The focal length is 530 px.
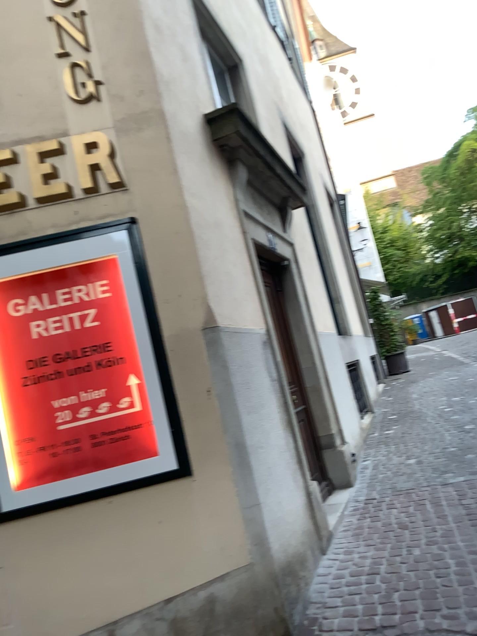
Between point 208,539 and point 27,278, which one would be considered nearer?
point 208,539

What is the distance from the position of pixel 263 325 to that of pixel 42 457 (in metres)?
1.73

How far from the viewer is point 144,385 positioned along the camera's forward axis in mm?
2863

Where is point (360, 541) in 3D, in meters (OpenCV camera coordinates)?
(0.85, 1.59, 3.73)

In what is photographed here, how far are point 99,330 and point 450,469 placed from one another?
3450 mm

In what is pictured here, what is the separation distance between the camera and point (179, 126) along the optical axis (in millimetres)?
3334

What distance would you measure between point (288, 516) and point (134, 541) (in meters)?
0.97

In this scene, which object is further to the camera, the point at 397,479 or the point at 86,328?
the point at 397,479

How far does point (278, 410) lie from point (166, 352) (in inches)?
44.7

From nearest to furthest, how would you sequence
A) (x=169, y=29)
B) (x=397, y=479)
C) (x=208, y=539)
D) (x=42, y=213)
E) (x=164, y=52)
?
1. (x=208, y=539)
2. (x=42, y=213)
3. (x=164, y=52)
4. (x=169, y=29)
5. (x=397, y=479)

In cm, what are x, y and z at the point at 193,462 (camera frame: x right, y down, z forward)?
(-24, 78, 282)

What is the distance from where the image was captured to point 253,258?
169 inches

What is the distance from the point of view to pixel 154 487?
2797 millimetres

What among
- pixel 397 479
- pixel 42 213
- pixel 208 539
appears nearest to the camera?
pixel 208 539

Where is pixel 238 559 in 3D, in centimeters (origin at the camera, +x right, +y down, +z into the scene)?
(0, 127, 277)

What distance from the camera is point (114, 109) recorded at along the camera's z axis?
306 centimetres

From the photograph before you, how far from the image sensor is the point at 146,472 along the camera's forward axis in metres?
2.77

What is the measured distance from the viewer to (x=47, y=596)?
2.71 meters

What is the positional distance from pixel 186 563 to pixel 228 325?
1.35m

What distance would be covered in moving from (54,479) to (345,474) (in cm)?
287

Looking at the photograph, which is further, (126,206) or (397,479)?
(397,479)

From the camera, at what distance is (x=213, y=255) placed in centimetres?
335

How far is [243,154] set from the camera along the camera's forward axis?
4211mm
